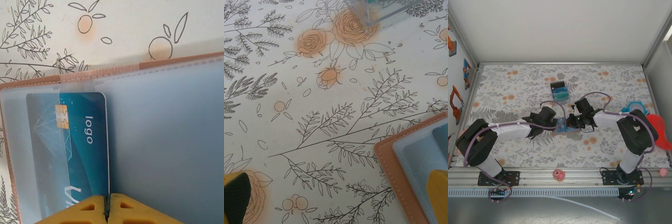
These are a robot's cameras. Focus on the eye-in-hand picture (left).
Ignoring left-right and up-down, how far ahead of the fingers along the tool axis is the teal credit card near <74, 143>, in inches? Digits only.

0.6

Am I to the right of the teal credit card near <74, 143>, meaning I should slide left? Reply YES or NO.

YES.

